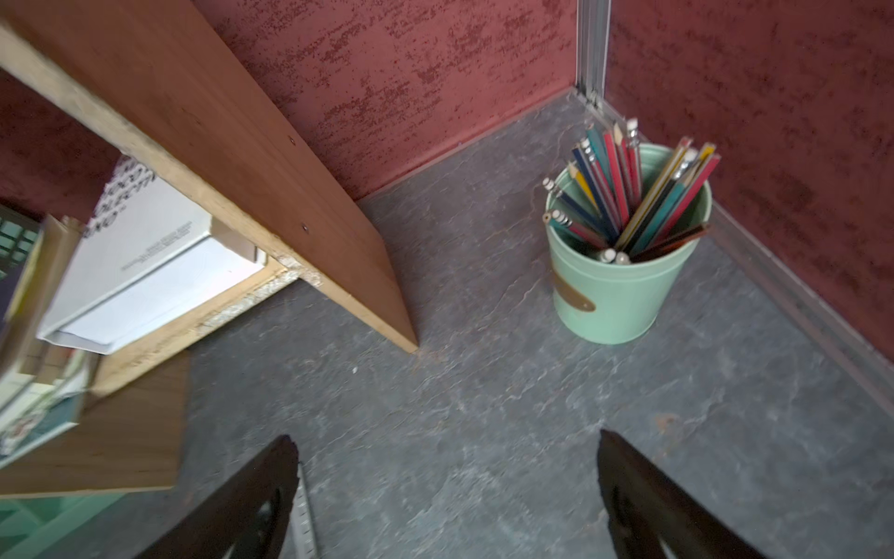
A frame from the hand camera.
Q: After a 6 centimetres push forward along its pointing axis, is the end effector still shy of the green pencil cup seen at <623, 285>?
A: yes
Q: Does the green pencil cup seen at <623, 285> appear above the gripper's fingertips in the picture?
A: yes
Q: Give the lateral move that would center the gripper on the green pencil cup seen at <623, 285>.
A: 126 millimetres right
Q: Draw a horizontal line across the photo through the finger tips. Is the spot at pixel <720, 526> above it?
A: no
